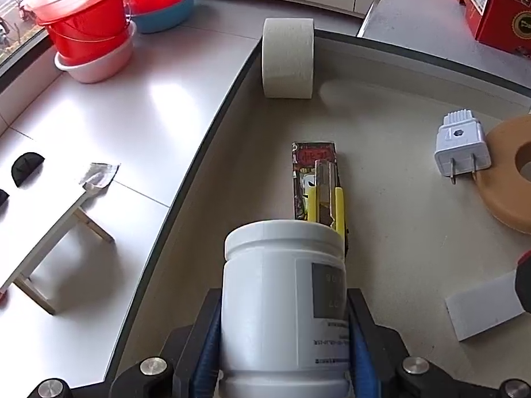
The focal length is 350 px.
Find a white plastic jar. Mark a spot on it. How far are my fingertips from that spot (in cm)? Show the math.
Where the fingertips would meet: at (282, 302), depth: about 13.1 cm
White plastic jar: at (284, 324), depth: about 8.7 cm
Ahead = object depth - fingertip depth = 8.7 - 13.1 = -4.4 cm
Right of the fingertips: about 0.0 cm
Down from the fingertips: about -0.6 cm
Straight-line distance = sqrt(ahead^2 + right^2 + down^2) = sqrt((-4.4)^2 + 0.0^2 + (-0.6)^2) = 4.4 cm
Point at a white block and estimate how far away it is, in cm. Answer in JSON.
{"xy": [482, 307], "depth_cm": 14.2}
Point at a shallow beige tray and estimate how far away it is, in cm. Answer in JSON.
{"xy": [407, 66], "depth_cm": 21.6}
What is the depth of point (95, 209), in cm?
81.0
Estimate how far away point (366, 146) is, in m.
0.20
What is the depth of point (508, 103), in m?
0.21
